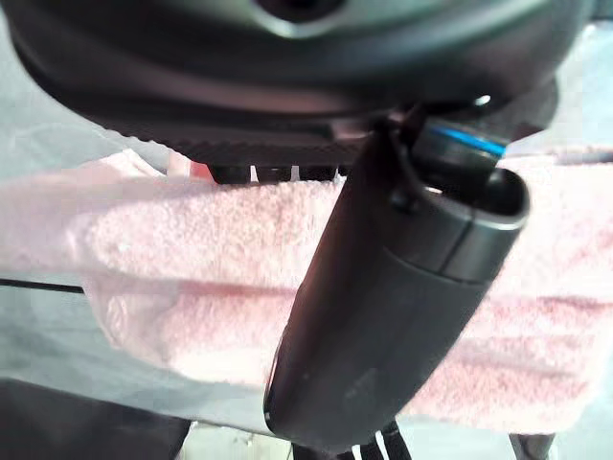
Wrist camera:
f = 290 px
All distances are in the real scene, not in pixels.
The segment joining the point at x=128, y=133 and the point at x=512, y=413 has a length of 218 millimeters.
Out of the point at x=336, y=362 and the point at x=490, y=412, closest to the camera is the point at x=336, y=362.
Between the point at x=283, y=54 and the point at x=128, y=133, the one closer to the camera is the point at x=283, y=54.
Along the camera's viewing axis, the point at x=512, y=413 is 160 millimeters out.
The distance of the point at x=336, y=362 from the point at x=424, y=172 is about 44 millimeters.
